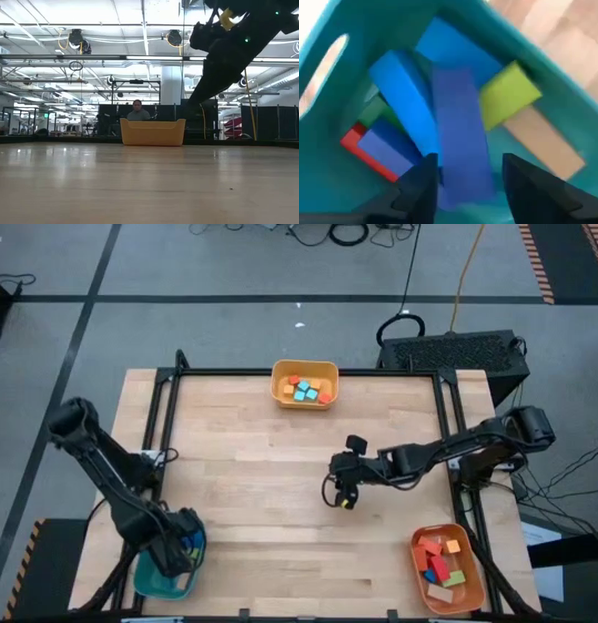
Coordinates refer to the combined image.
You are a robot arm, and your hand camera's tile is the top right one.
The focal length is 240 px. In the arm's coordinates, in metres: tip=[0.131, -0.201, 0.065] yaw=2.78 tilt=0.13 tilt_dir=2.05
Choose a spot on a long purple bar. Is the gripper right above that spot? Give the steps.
Long purple bar: pixel (462, 129)
Where the gripper would land: (468, 165)
Gap right in the image ~ -0.002 m
Gap up in the image ~ 0.016 m
Image right, in the arm's axes = (cos(yaw), sin(yaw)) = (cos(2.78), sin(2.78)) = (-0.935, 0.354)
Image up, in the arm's axes = (-sin(yaw), cos(yaw)) = (-0.354, -0.935)
Move = gap right * image right + gap up * image up = -0.002 * (-0.935, 0.354) + 0.016 * (-0.354, -0.935) = (-0.004, -0.016) m
New position = tip + move = (0.131, -0.201) + (-0.004, -0.016) = (0.127, -0.217) m
Distance to move = sqrt((-0.004)**2 + (-0.016)**2) = 0.016 m
Lined up (within 0.02 m)? 0.016 < 0.02, so yes
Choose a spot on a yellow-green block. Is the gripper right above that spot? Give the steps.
Yellow-green block: pixel (509, 94)
Where the gripper would land: (468, 165)
Gap right in the image ~ 0.028 m
Gap up in the image ~ 0.023 m
Image right, in the arm's axes = (cos(yaw), sin(yaw)) = (cos(2.78), sin(2.78)) = (-0.935, 0.354)
Image up, in the arm's axes = (-sin(yaw), cos(yaw)) = (-0.354, -0.935)
Move = gap right * image right + gap up * image up = 0.028 * (-0.935, 0.354) + 0.023 * (-0.354, -0.935) = (-0.034, -0.012) m
New position = tip + move = (0.131, -0.201) + (-0.034, -0.012) = (0.097, -0.213) m
Distance to move = sqrt((-0.034)**2 + (-0.012)**2) = 0.036 m
Lined up (within 0.02 m)? 0.036 >= 0.02, so no
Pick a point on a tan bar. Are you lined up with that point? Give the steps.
Tan bar: pixel (547, 145)
Where the gripper would land: (468, 165)
Gap right in the image ~ 0.075 m
Gap up in the image ~ -0.029 m, ignoring height (the point only appears above the landing spot because of the viewpoint)
Image right, in the arm's axes = (cos(yaw), sin(yaw)) = (cos(2.78), sin(2.78)) = (-0.935, 0.354)
Image up, in the arm's axes = (-sin(yaw), cos(yaw)) = (-0.354, -0.935)
Move = gap right * image right + gap up * image up = 0.075 * (-0.935, 0.354) + (-0.029) * (-0.354, -0.935) = (-0.060, 0.054) m
New position = tip + move = (0.131, -0.201) + (-0.060, 0.054) = (0.071, -0.147) m
Distance to move = sqrt((-0.060)**2 + 0.054**2) = 0.081 m
Lined up (within 0.02 m)? 0.081 >= 0.02, so no
